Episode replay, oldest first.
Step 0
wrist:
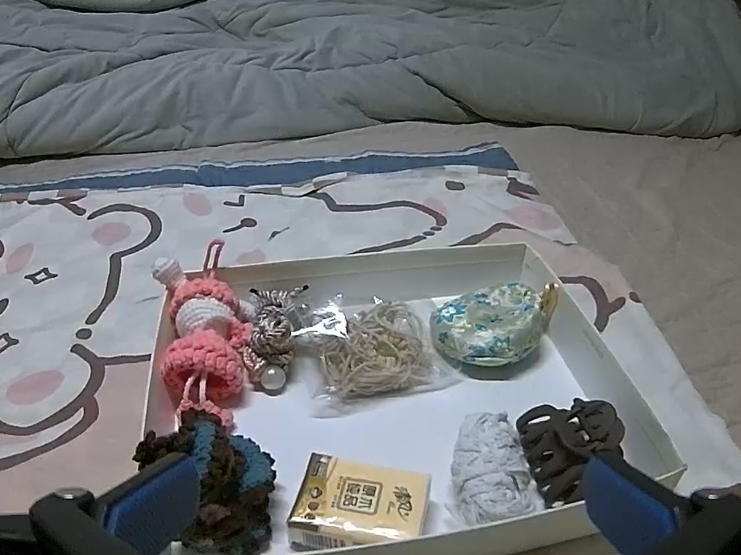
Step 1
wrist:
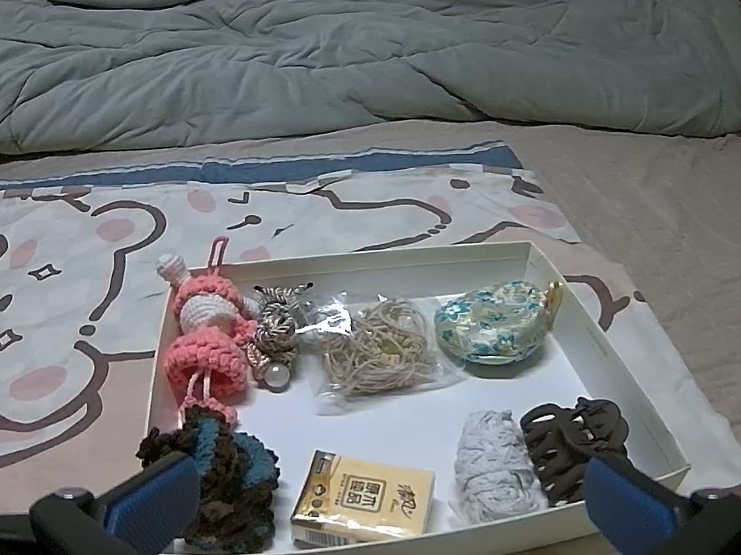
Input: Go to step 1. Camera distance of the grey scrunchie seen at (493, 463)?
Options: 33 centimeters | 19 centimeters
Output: 33 centimeters
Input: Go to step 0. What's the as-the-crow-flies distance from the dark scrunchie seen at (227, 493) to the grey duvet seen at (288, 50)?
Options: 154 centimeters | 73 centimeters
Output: 73 centimeters
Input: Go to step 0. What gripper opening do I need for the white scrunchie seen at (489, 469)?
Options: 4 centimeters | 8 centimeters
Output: 4 centimeters
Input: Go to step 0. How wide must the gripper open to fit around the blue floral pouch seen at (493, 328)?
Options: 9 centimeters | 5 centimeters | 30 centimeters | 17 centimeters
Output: 9 centimeters
